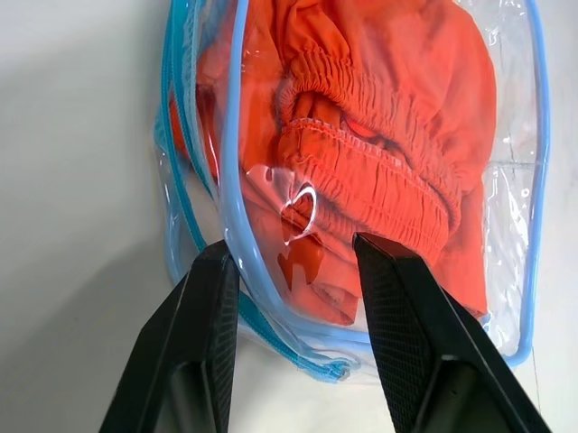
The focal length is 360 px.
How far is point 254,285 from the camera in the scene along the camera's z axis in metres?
0.094

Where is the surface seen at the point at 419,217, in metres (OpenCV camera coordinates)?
(0.055, 0.001, 0.144)

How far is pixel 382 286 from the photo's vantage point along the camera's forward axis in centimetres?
8.0

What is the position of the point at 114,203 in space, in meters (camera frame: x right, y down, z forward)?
(-0.057, -0.004, 0.120)

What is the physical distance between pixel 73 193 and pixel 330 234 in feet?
0.278

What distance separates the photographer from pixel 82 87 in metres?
0.122

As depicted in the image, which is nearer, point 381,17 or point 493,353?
point 493,353

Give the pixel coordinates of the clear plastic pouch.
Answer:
[518, 126]

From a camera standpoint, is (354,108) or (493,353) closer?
(493,353)

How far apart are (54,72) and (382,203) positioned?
122 millimetres

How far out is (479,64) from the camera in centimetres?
17.8

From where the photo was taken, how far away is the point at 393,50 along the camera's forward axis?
0.144 m

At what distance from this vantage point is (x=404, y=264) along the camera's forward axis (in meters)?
0.074

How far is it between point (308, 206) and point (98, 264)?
70 mm

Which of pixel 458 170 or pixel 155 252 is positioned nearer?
pixel 155 252

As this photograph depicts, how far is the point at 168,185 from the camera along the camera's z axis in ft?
0.418

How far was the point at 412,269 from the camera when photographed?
0.239 feet

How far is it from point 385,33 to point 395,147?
1.80 inches
